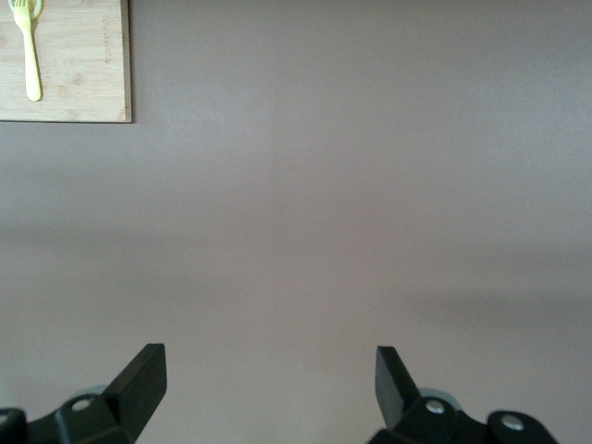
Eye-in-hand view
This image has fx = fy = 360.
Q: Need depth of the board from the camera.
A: 569mm.
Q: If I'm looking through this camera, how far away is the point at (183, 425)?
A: 660mm.
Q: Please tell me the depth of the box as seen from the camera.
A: Box not found.
